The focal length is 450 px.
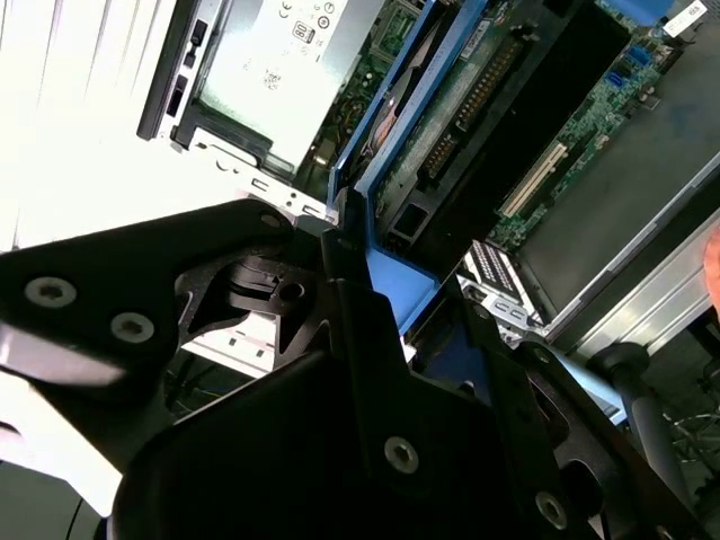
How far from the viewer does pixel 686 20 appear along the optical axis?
328 millimetres

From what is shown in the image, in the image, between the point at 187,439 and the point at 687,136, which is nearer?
the point at 187,439

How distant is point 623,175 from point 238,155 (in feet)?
1.04

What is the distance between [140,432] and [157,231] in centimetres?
3.9

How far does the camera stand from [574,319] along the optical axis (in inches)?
13.81

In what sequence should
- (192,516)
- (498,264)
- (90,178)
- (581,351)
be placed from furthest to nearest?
(581,351)
(90,178)
(498,264)
(192,516)

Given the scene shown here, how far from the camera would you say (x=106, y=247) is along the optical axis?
7.8 cm

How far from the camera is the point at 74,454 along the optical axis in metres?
0.06

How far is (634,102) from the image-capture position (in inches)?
16.07

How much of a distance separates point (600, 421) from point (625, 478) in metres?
0.02

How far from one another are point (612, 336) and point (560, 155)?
0.923ft

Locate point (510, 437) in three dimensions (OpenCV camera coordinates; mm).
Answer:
(28, 31, 81)

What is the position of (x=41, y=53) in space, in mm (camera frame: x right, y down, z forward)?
(-300, -204, 414)

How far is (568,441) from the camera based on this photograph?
4.15 inches

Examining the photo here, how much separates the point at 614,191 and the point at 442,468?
1.250 feet

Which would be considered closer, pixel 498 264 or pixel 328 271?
pixel 328 271

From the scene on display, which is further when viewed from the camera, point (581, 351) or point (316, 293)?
point (581, 351)

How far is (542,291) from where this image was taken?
0.40 m

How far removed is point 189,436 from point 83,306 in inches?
1.02

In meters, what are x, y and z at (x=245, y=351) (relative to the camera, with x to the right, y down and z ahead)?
(-0.155, 0.110, 0.603)

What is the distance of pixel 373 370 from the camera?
7.9cm

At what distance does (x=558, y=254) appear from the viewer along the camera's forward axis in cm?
40.9

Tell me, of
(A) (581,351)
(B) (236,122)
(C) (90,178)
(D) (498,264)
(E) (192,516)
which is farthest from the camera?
(A) (581,351)
